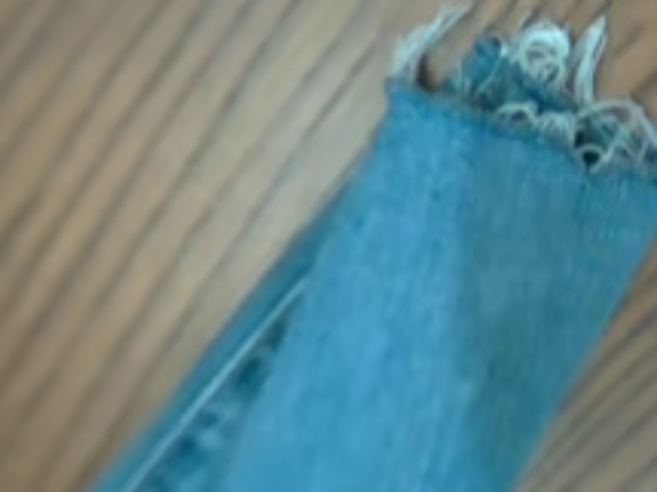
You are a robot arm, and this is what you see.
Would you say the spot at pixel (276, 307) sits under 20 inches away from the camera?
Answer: yes
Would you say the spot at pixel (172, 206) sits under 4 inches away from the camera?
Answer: no
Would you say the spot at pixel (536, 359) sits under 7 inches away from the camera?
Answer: no
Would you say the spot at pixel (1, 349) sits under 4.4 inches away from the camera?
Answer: no
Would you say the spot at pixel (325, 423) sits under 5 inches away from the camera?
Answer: no
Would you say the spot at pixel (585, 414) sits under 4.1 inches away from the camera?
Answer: no
